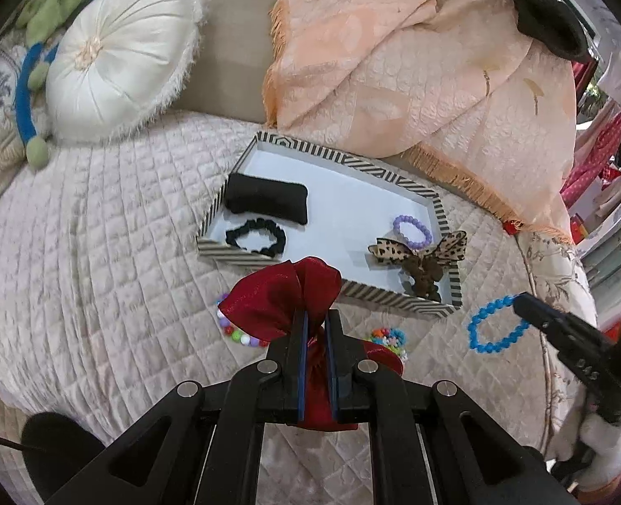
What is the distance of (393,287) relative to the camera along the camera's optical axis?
0.319 meters

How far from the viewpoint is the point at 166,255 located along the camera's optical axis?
0.871ft

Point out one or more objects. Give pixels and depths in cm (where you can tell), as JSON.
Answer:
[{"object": "black cushion", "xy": [268, 197], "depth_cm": 30.6}, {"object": "white round cushion", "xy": [122, 55]}, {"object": "red satin bow", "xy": [282, 295], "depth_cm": 12.2}, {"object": "purple bracelet", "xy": [413, 230]}, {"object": "leopard bow", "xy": [422, 255], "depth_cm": 32.8}, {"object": "black scrunchie", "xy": [255, 236], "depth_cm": 30.6}]

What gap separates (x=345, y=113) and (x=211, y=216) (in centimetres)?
32.0

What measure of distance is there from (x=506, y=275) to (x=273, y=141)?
0.515m

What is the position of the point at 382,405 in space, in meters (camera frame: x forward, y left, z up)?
(0.060, -0.020, -0.042)

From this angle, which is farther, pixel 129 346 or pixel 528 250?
pixel 528 250

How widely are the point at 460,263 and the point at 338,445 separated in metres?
0.342

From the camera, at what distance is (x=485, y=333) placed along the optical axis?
0.316 m

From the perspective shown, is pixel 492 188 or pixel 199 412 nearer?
pixel 199 412

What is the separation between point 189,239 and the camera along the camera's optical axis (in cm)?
28.6

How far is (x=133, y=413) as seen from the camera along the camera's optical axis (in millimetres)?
160

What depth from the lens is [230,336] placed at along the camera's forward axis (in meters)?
0.234

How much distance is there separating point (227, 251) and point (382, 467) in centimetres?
24.5

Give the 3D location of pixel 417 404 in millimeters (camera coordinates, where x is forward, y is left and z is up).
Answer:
(64, -33, -47)

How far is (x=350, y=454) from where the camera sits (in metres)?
0.191

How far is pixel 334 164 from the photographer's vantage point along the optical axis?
1.349ft
